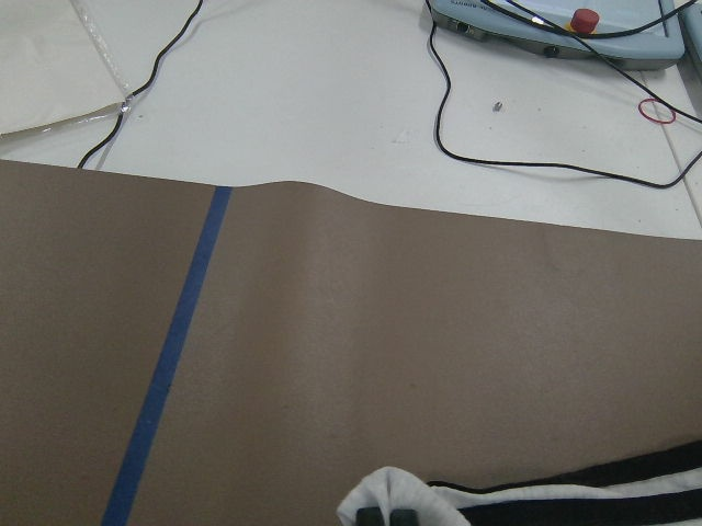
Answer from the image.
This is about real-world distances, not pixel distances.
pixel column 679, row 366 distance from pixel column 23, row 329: 33.8 centimetres
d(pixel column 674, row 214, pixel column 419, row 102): 27.1 centimetres
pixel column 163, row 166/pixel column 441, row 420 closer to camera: Pixel column 441, row 420
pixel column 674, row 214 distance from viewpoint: 48.0 centimetres
